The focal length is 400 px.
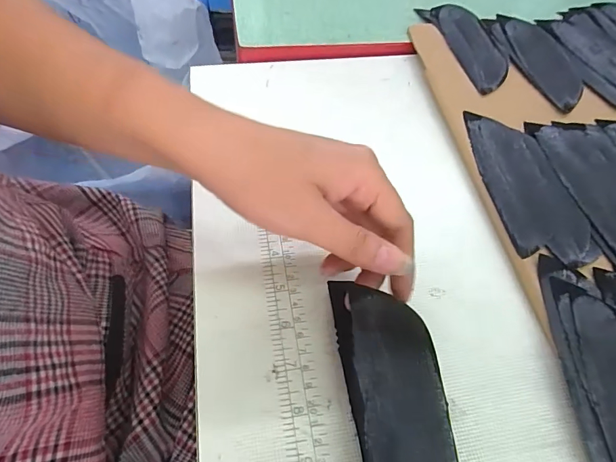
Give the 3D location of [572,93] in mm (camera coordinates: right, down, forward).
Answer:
(236, -122, 359)

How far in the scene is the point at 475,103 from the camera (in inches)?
13.79

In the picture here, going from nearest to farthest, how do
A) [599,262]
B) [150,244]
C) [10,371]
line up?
[10,371], [599,262], [150,244]

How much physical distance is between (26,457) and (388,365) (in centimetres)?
19.3

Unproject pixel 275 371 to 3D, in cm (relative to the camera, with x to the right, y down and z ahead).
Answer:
(-1.9, 8.3, 23.6)

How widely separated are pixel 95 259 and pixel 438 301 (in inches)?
10.06

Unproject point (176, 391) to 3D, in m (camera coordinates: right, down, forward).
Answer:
(-0.098, 0.119, 0.297)

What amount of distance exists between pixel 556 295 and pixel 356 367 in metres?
0.146

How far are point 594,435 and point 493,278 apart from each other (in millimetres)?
101

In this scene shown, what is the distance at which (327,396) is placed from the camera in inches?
9.08

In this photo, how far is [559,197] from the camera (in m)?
0.298

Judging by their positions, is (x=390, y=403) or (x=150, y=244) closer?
(x=390, y=403)

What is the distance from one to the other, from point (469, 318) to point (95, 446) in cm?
24.4

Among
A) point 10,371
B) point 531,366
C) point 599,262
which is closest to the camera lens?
point 10,371

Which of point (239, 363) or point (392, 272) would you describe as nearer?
point (392, 272)

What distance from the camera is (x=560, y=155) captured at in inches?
12.67

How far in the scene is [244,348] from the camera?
0.786 feet

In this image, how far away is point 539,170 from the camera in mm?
312

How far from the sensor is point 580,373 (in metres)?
0.235

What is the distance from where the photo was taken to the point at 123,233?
0.377 metres

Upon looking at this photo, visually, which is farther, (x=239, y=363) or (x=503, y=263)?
(x=503, y=263)

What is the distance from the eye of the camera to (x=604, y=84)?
0.366 metres

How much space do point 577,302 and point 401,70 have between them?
26.0 centimetres
